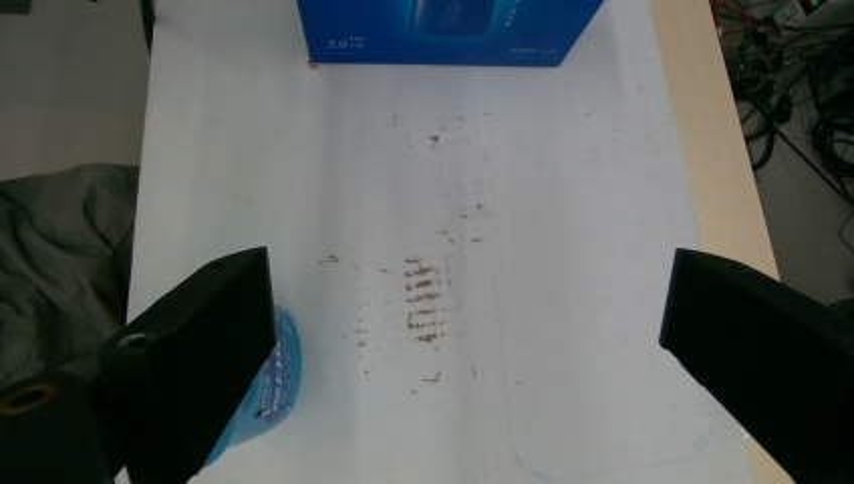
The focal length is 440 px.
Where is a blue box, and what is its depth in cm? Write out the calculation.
Position in the image: (476, 33)
Edge pixels: (305, 33), (579, 33)
Span in the image = 579 - 305 = 274 px
True span ≈ 24.0 cm
Depth = focal length · true span / span in the image = 440 · 24.0 / 274 = 38.5 cm
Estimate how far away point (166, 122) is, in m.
0.39
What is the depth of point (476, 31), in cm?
38.0
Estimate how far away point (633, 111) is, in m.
0.43
